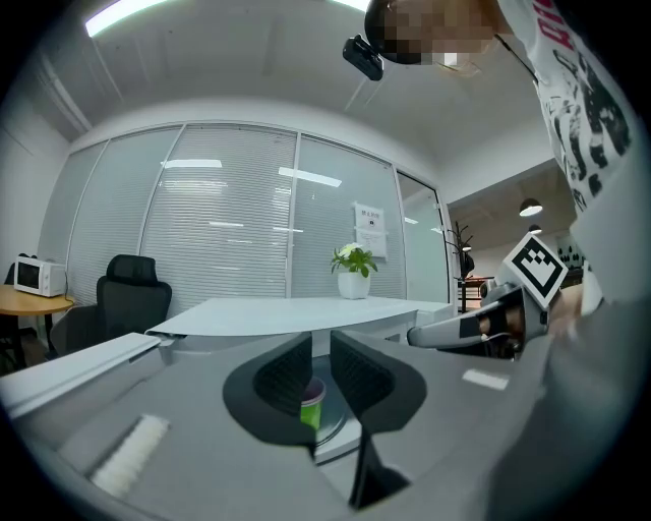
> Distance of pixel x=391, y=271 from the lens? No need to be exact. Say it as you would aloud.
one hundred thirty-five centimetres
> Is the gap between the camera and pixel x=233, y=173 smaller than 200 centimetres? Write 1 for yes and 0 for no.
1
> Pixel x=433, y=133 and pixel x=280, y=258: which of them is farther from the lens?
pixel x=433, y=133
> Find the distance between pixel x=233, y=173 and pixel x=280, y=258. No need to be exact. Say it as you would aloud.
seventy-three centimetres
